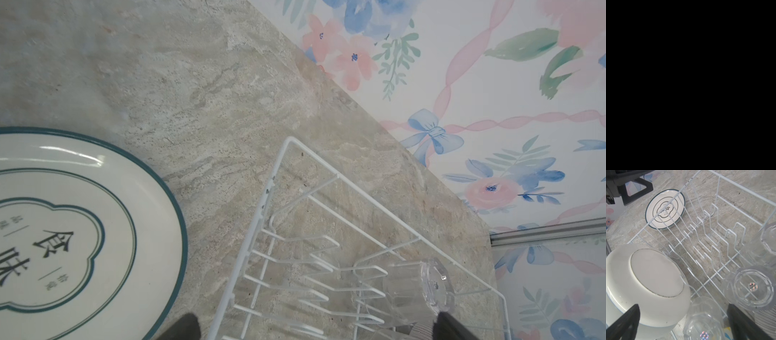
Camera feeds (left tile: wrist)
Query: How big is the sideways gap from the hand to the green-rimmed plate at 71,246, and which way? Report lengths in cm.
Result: Around 18.5 centimeters left.
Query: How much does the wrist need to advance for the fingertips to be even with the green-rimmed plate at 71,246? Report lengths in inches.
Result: 3.4 inches forward.
